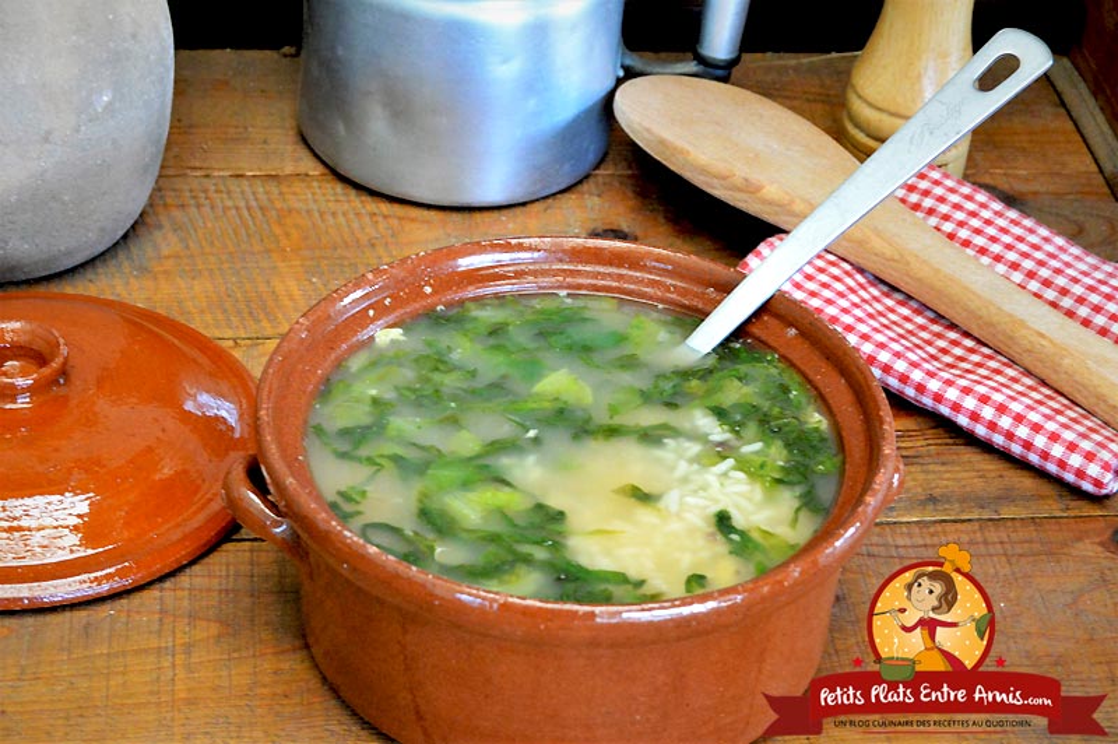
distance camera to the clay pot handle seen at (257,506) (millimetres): 801
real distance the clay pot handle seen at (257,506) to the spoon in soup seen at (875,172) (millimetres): 272
